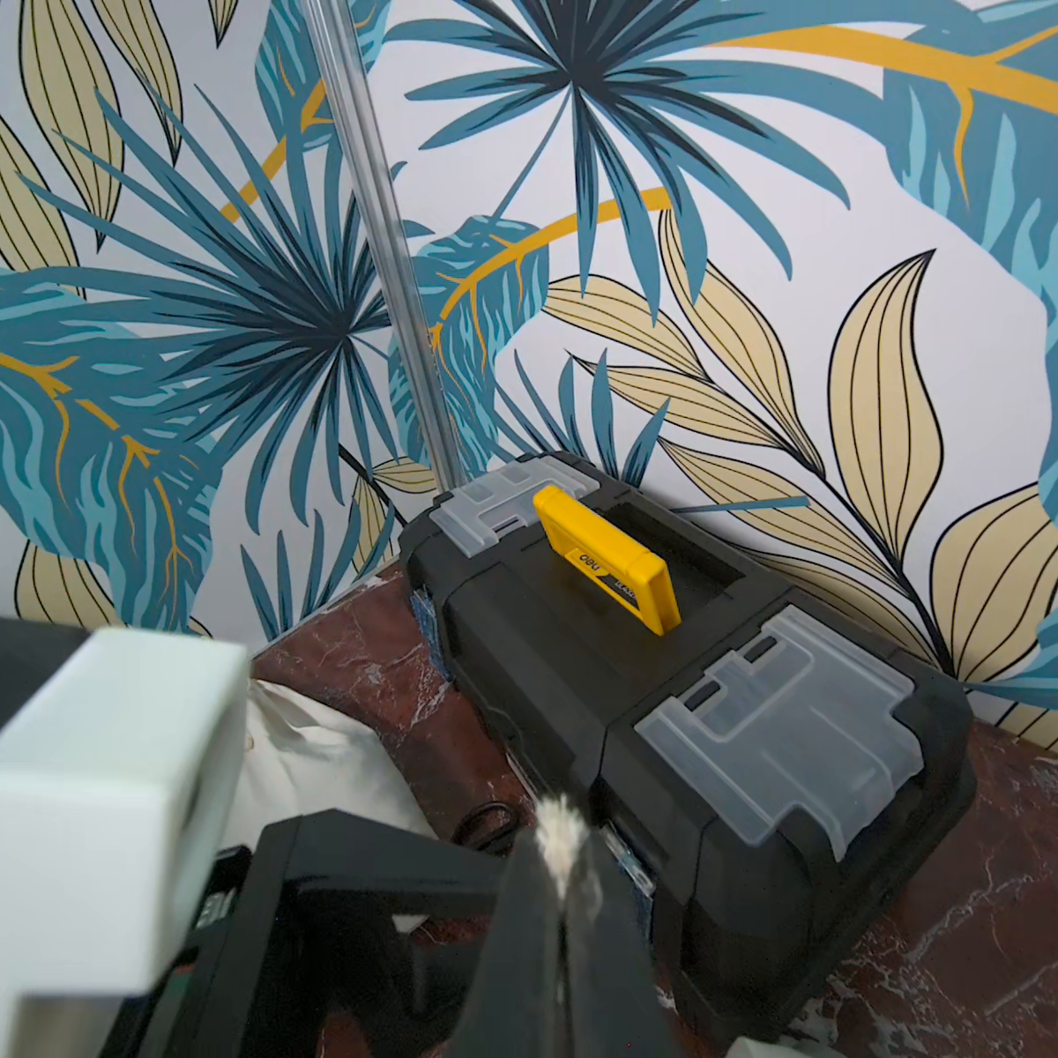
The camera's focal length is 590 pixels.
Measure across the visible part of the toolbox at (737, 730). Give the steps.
Actual span ≈ 39.0 cm
Endpoints: (546, 455), (871, 922)
Apparent span = √((871 - 546)² + (922 - 455)²) = 569 px
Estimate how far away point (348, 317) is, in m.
0.733
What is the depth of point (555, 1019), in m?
0.062
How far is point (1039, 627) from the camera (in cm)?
44.4
